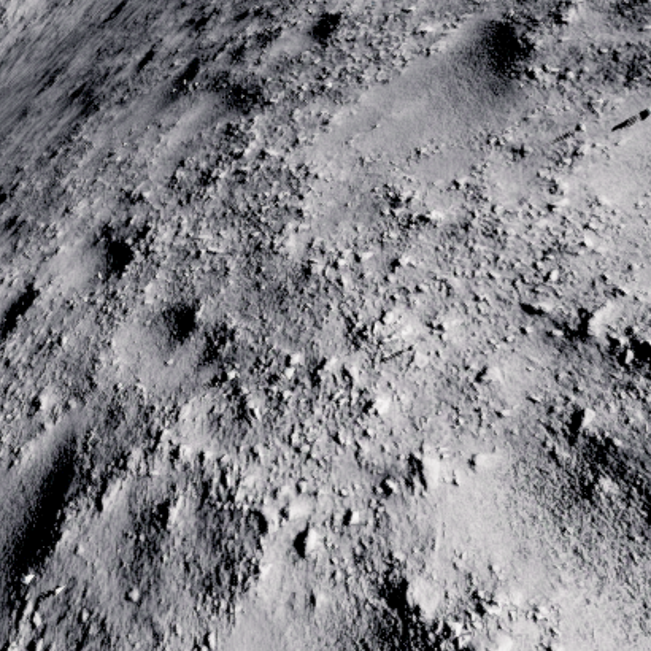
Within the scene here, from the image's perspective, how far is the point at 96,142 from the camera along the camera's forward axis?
646cm

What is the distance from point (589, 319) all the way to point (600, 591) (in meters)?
1.08

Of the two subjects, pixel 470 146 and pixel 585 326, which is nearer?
pixel 585 326

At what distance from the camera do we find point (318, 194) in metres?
3.50

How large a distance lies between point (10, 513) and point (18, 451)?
1.48 feet

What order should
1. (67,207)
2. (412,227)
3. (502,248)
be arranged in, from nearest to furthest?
(502,248), (412,227), (67,207)

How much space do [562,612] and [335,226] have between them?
2292 mm

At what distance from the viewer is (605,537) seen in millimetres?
1653

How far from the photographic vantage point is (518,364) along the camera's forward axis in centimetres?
218

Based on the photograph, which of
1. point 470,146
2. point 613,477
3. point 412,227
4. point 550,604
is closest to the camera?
point 550,604

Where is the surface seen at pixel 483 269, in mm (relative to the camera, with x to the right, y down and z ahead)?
(727, -247, 2589)

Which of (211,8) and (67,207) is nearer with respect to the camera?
(67,207)

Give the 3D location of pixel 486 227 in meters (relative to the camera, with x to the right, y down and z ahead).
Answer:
(0.78, -0.47, 2.77)

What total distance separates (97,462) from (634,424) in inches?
93.7

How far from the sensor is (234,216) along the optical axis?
3751mm

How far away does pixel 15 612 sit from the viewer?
6.66ft

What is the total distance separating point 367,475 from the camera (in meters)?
2.00

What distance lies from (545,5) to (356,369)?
3184 mm

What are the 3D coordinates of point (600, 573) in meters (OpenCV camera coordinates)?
(0.82, 0.76, 1.58)

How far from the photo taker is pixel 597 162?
2825 millimetres

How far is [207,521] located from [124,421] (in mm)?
900

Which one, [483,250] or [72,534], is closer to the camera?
[72,534]

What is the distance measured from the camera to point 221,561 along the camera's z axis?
1.92 m
